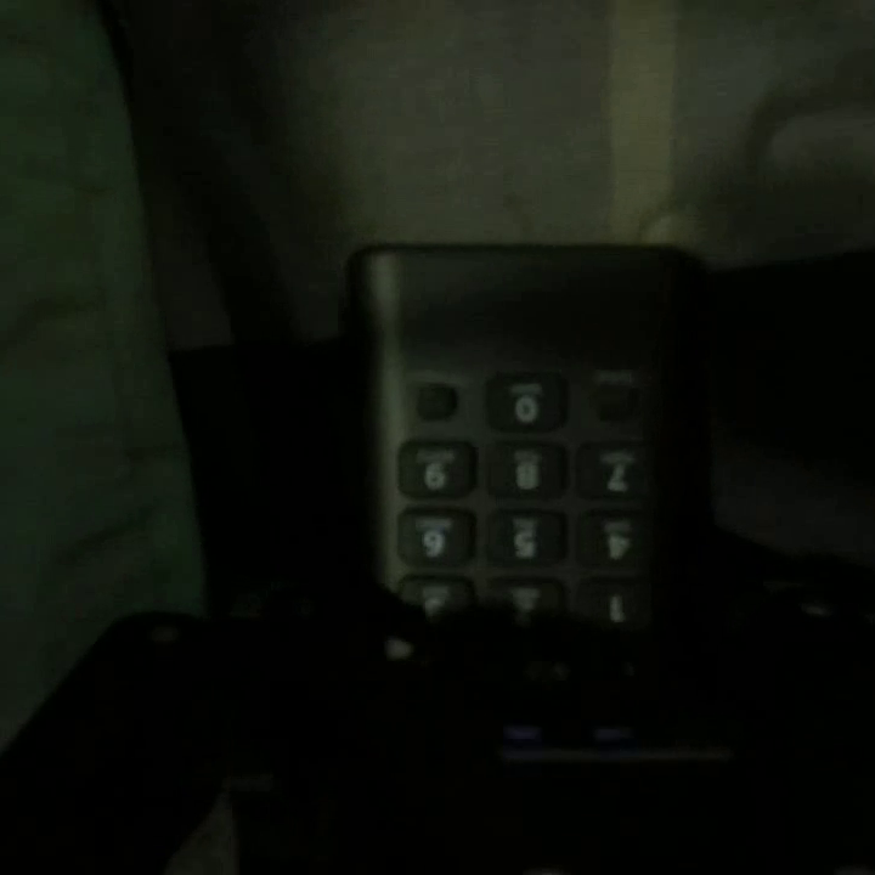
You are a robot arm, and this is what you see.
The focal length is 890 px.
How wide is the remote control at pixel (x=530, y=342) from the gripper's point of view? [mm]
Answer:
54 mm
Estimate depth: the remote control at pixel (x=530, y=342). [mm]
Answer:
133 mm
